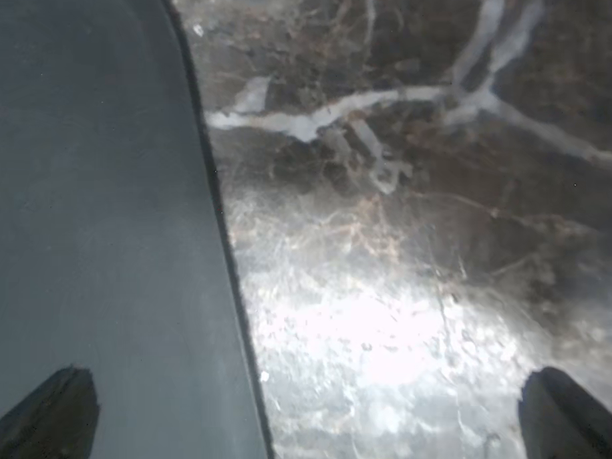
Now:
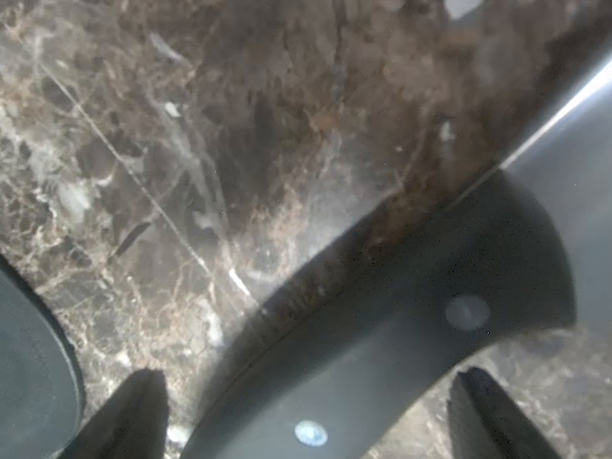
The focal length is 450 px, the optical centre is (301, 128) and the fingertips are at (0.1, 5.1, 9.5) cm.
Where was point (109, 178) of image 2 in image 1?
[436, 429]
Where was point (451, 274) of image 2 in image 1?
out of view
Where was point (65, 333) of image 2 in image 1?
out of view
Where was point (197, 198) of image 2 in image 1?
out of view
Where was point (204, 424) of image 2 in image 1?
out of view
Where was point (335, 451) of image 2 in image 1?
out of view
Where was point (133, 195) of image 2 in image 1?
[450, 455]
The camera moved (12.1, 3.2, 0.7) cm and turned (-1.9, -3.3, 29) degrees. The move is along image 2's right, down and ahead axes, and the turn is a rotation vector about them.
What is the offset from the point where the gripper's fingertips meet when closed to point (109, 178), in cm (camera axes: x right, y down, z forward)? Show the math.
In image 1: (436, 429)
Lens distortion: small
With the camera's turn undone = (436, 429) rotated by (1.9, 3.3, -29) degrees = (589, 307)
Shift in x = 589 - 109 = 480 px
Pixels from centre = 589 - 301 = 288 px
Depth = (focal length * move right - pixels from centre * move ahead) / shift = (450 * 12.1 - 288 * 0.7) / 480 = (5445 - 201.6) / 480 = 5243.4 / 480 = 10.9 cm
Right of the camera = (x - centre x) * depth / focal length = (109 - 301) * 10.9 / 450 = -4.7 cm
Down from the camera = (y - centre y) * depth / focal length = (178 - 128) * 10.9 / 450 = 1.2 cm
Offset = (right, down, depth) - fingertips = (-4.7, 1.2, 10.9) - (0.1, 5.1, 9.5) = (-4.8, -3.9, 1.4) cm
Between the fingers? no
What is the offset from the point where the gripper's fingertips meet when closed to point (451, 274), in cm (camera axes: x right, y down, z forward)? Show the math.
In image 1: out of view, so can't triangulate
Estimated depth ≈ 9.1 cm
Right of the camera ≈ 3.0 cm
Down from the camera ≈ 2.7 cm
Offset = (right, down, depth) - fingertips = (3.0, 2.7, 9.1) - (0.1, 5.1, 9.5) = (2.9, -2.4, -0.4) cm
Between the fingers? no
